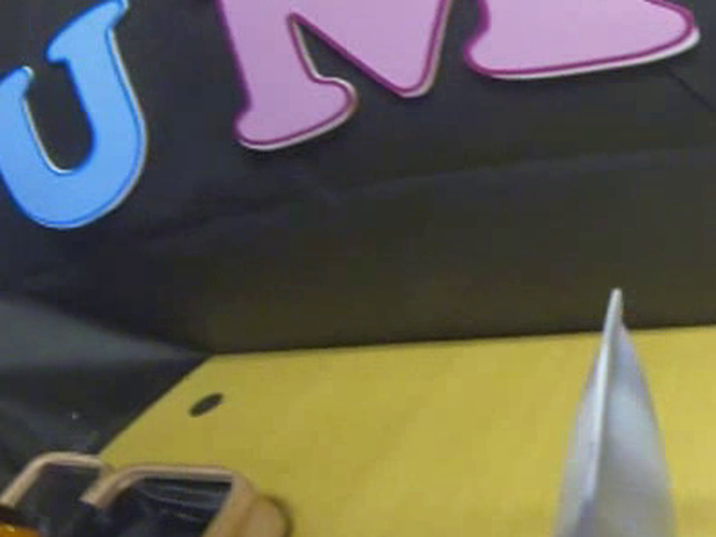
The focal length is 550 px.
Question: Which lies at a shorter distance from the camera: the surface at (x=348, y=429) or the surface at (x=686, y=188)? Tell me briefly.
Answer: The surface at (x=686, y=188) sits closer.

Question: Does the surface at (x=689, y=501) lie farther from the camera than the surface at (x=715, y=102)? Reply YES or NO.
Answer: NO

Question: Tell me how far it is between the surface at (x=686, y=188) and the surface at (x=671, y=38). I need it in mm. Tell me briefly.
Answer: I get 144 millimetres.

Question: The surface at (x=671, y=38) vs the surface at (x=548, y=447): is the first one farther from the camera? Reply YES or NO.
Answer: NO

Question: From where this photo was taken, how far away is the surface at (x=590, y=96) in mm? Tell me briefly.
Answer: Depth: 361 millimetres.

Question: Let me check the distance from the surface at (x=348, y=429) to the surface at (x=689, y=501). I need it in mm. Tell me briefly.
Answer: Just about 334 millimetres.

